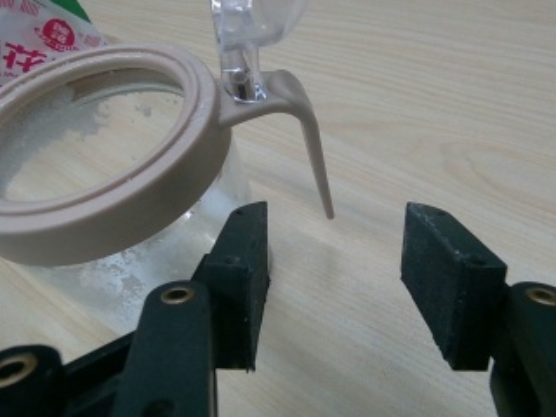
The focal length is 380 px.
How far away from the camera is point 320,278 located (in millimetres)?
169

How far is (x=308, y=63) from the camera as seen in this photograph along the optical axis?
0.904ft

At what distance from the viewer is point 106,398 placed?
0.210 ft

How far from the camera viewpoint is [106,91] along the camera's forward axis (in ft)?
0.462

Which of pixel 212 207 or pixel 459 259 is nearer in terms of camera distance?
pixel 459 259

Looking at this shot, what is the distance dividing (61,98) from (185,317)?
0.109m

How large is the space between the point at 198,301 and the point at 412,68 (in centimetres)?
24.2

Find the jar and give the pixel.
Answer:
[84,164]

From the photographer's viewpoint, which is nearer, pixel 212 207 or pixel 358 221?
pixel 212 207

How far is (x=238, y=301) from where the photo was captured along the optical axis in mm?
72

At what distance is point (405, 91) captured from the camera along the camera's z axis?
23.9cm

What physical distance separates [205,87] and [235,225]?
0.151 feet

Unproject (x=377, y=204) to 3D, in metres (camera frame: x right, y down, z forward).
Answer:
(0.051, -0.002, 0.188)

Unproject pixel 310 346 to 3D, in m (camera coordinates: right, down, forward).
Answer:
(0.013, 0.056, 0.152)

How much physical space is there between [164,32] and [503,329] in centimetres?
35.3

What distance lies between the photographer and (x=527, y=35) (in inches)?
10.11

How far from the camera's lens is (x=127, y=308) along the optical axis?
0.382 ft

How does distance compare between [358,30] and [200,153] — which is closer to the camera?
[200,153]
